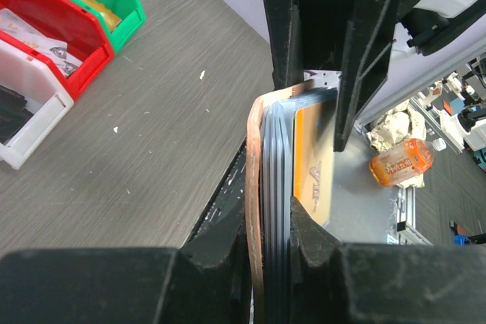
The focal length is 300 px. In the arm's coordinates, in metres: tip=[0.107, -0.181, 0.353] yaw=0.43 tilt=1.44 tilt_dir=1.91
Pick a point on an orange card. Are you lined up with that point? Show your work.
Orange card: at (311, 166)
Spot straight below the gripper: (120, 283)
Gap right in the image ≈ 0.023 m
Gap up in the image ≈ 0.020 m
Image right, in the arm's axes = (cos(yaw), sin(yaw)) = (cos(0.43), sin(0.43)) = (0.909, 0.417)
Image up, in the arm's axes = (-sin(yaw), cos(yaw)) = (-0.417, 0.909)
Move = gap right × image right + gap up × image up = 0.023 × (0.909, 0.417) + 0.020 × (-0.417, 0.909) = (0.013, 0.028) m
New position = tip + move = (0.107, -0.181) + (0.013, 0.028) = (0.120, -0.153) m
Length of the move = √(0.013² + 0.028²) = 0.031 m
Lined up (within 0.02 m)? 0.031 ≥ 0.02, so no
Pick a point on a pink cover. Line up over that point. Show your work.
Pink cover: at (253, 201)
Spot straight below the gripper: (120, 283)
Gap right in the image ≈ -0.030 m, ignoring height (the point only appears right of the landing spot because of the viewpoint)
Gap up in the image ≈ -0.022 m, ignoring height (the point only appears above the landing spot because of the viewpoint)
Image right, in the arm's axes = (cos(yaw), sin(yaw)) = (cos(0.43), sin(0.43)) = (0.909, 0.417)
Image up, in the arm's axes = (-sin(yaw), cos(yaw)) = (-0.417, 0.909)
Move = gap right × image right + gap up × image up = -0.030 × (0.909, 0.417) + (-0.022) × (-0.417, 0.909) = (-0.018, -0.033) m
New position = tip + move = (0.107, -0.181) + (-0.018, -0.033) = (0.089, -0.214) m
Length of the move = √((-0.018)² + (-0.033)²) = 0.038 m
Already lined up (within 0.02 m)? 0.038 ≥ 0.02, so no
